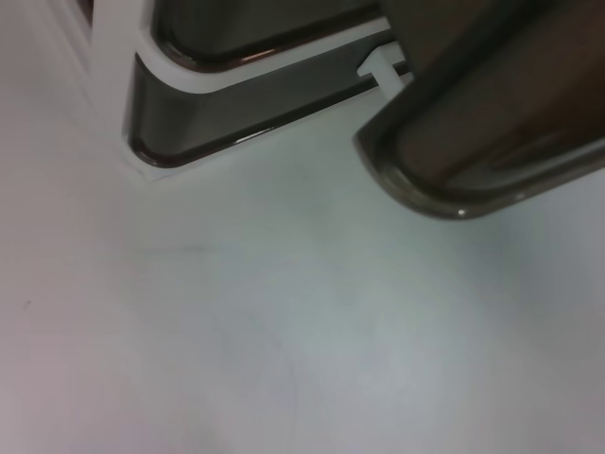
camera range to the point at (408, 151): 9 centimeters
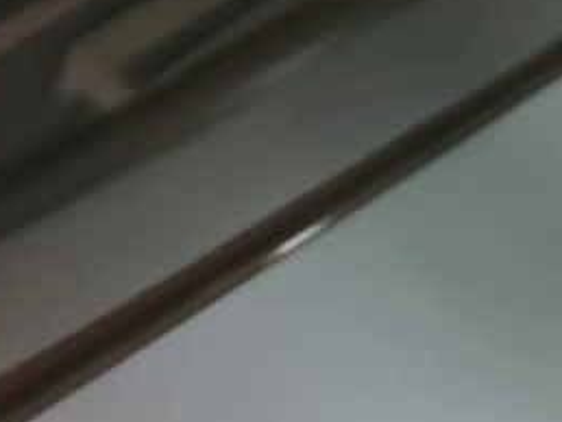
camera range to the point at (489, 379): 37 centimeters
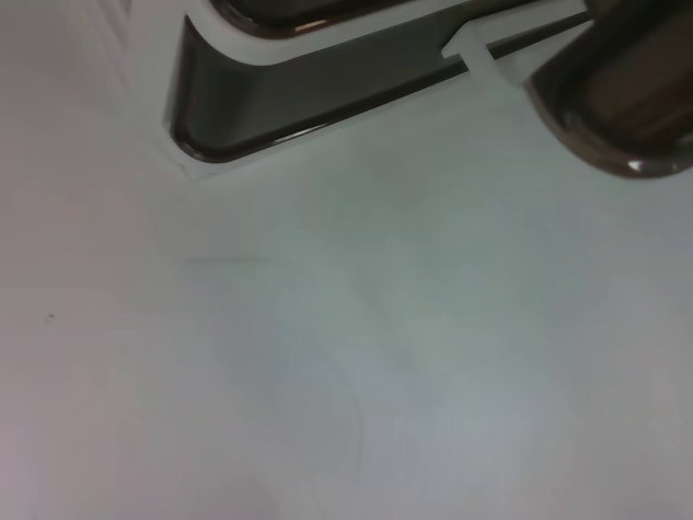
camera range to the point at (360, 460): 28 centimeters
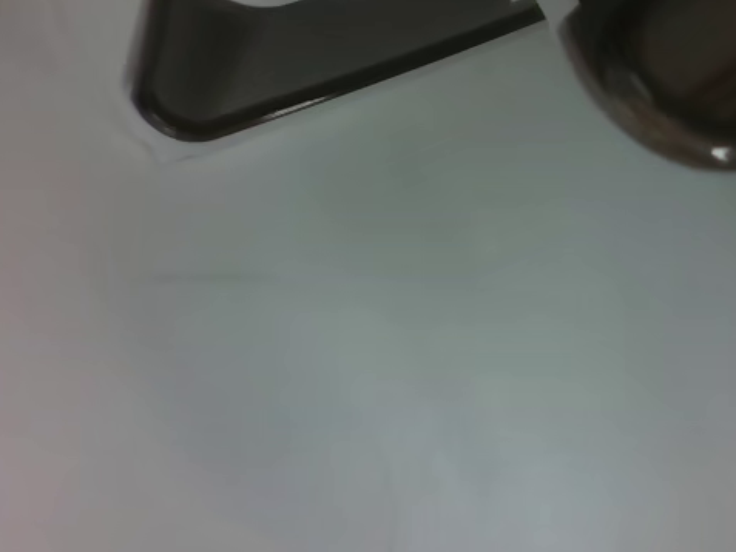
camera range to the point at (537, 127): 31 centimeters
